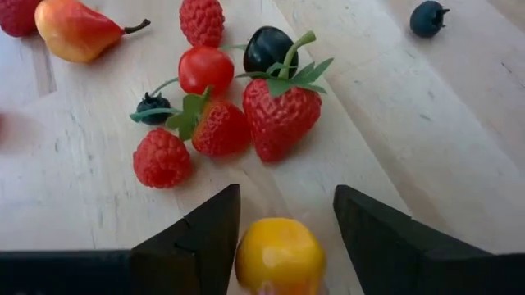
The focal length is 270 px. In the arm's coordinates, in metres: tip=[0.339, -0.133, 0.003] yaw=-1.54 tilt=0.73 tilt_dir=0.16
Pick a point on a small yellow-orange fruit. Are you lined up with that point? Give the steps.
Small yellow-orange fruit: at (279, 254)
Spot straight below the gripper: (289, 196)
Gap right in the image ~ -0.003 m
Gap up in the image ~ -0.022 m
Image right, in the arm's axes = (cos(yaw), sin(yaw)) = (cos(-1.54), sin(-1.54)) = (0.031, -1.000)
Image up, in the arm's axes = (-sin(yaw), cos(yaw)) = (1.000, 0.031)
Move = gap right * image right + gap up * image up = -0.003 * (0.031, -1.000) + (-0.022) * (1.000, 0.031) = (-0.022, 0.002) m
Target = tip + move = (0.339, -0.133) + (-0.022, 0.002) = (0.317, -0.131) m
Length of the move = sqrt((-0.022)**2 + 0.002**2) = 0.022 m
Lined up (within 0.02 m)? 0.022 >= 0.02, so no
